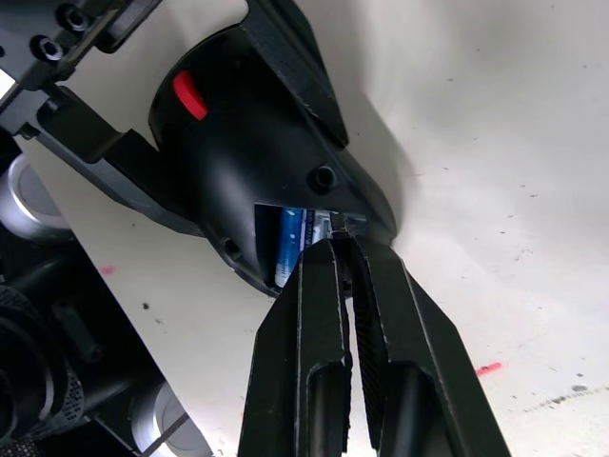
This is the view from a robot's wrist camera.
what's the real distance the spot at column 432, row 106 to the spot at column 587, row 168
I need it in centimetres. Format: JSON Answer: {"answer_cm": 5.4}
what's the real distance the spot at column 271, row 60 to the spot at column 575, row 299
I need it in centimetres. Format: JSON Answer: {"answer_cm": 13.0}
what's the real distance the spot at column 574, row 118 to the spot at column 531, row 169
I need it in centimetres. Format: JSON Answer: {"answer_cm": 2.0}
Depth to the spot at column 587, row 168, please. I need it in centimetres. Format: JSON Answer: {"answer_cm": 11.8}
